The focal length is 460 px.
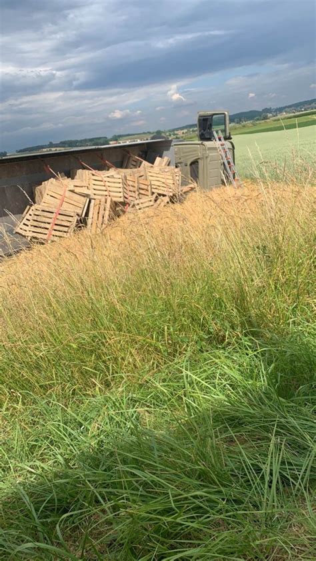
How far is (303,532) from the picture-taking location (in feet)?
6.55

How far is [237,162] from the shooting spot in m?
23.3

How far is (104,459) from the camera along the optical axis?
249 centimetres

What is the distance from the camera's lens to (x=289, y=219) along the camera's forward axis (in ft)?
16.3

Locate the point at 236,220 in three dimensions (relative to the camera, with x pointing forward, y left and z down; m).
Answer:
(5.35, -0.91, -0.70)

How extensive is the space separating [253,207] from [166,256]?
88.2 inches

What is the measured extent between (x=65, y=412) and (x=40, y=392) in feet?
1.34

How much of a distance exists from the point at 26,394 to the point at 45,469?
930 mm

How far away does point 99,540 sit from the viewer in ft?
6.75

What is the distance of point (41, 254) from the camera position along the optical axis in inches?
257

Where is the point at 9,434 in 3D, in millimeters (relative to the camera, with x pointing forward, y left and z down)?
(3168, 1024, 1065)

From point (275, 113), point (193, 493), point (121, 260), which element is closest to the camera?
point (193, 493)

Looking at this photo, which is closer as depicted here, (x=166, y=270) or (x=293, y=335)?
(x=293, y=335)

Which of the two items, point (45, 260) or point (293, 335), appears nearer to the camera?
point (293, 335)

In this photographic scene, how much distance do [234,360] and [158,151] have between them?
42.1 ft

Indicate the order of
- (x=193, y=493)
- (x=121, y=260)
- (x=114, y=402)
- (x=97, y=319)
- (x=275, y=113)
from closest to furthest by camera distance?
(x=193, y=493) < (x=114, y=402) < (x=97, y=319) < (x=121, y=260) < (x=275, y=113)

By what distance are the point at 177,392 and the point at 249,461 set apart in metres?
0.88

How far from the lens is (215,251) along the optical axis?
14.8ft

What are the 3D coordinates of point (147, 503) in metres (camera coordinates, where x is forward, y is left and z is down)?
(2.18, 0.05, 1.06)

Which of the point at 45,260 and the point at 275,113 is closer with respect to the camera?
the point at 45,260

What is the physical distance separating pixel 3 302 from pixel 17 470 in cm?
201

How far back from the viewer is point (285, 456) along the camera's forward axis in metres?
2.33

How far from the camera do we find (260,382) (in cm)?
305
